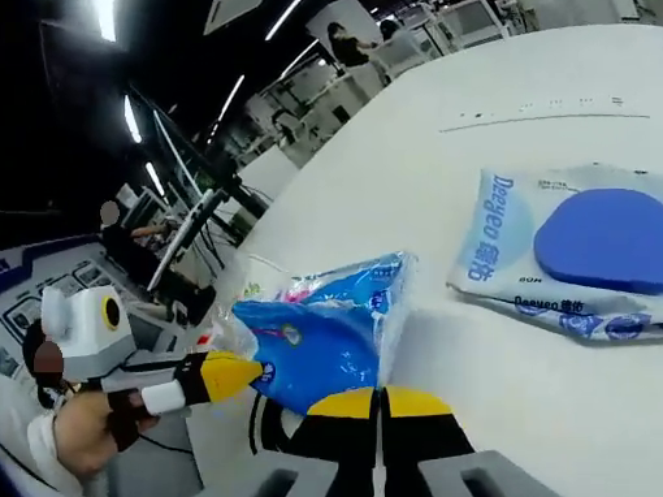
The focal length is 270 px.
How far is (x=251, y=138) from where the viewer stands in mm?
5087

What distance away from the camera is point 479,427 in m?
0.108

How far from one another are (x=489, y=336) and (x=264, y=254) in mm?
422

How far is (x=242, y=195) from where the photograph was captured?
0.761 m

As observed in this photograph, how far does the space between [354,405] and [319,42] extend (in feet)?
18.256

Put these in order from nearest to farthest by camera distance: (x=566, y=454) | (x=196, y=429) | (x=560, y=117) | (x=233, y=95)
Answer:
(x=566, y=454) < (x=560, y=117) < (x=196, y=429) < (x=233, y=95)

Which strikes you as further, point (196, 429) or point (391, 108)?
point (391, 108)

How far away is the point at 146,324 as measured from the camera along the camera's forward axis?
1394mm

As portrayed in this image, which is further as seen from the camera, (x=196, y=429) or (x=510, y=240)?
(x=196, y=429)

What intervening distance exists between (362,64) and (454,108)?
3371 millimetres

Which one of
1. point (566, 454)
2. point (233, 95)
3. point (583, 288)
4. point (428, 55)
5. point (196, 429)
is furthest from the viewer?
point (233, 95)

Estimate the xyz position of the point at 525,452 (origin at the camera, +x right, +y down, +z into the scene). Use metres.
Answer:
(0.091, 0.101, 0.080)

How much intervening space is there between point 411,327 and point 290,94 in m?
5.520

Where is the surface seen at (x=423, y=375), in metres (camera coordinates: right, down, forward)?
(0.056, 0.081, 0.154)

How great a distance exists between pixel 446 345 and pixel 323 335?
7.9 centimetres

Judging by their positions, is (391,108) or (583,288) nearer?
(583,288)

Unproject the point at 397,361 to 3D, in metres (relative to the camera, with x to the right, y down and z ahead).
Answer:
(0.044, 0.078, 0.174)

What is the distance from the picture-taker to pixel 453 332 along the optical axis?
159mm

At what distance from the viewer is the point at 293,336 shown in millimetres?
177

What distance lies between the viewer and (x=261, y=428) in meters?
0.204

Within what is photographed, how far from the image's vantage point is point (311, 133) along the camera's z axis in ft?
15.164

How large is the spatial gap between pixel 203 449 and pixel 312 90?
5.479 m

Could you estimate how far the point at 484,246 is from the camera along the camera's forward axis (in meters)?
0.163
